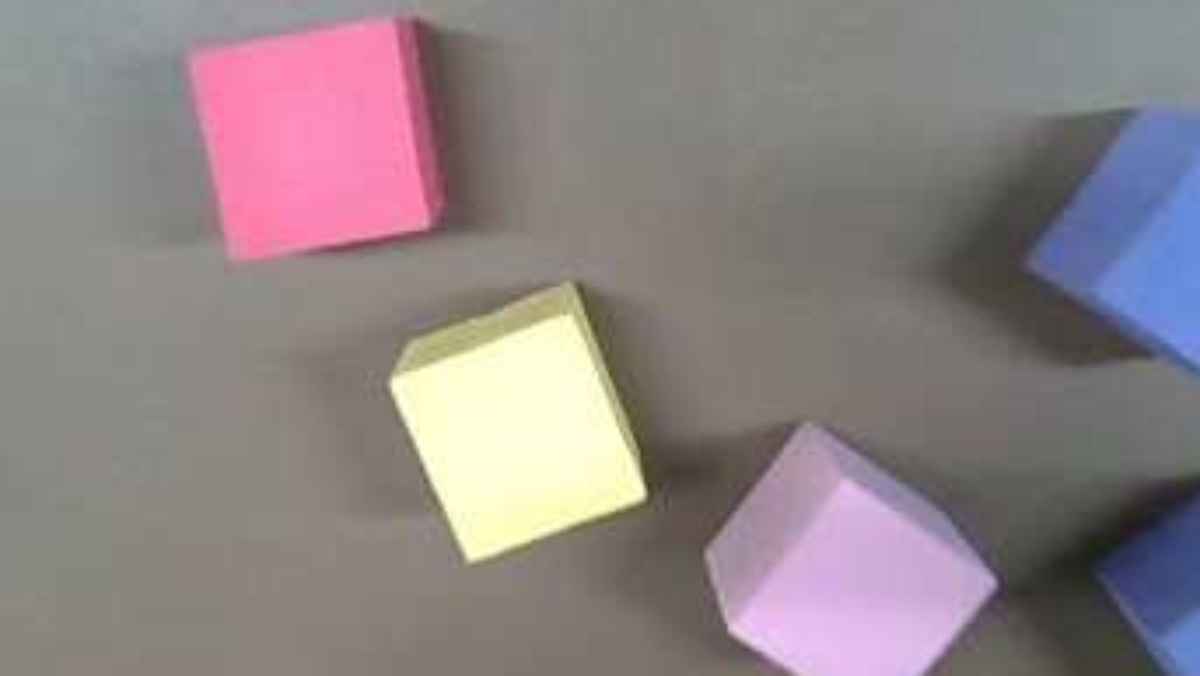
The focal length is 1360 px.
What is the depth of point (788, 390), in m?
0.47
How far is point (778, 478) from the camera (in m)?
0.46
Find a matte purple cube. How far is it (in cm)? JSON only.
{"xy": [1198, 236], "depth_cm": 38.7}
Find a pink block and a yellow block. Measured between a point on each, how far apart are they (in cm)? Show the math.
Pink block: pixel (313, 117), depth ≈ 38.2 cm
Yellow block: pixel (509, 404), depth ≈ 40.8 cm
Gap across the image ≈ 9.7 cm
Depth gap = 40.8 - 38.2 = 2.6 cm
Distance = sqrt(gap across the image^2 + depth gap^2) = sqrt(9.7^2 + 2.6^2) = 10.0 cm
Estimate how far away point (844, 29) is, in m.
0.43
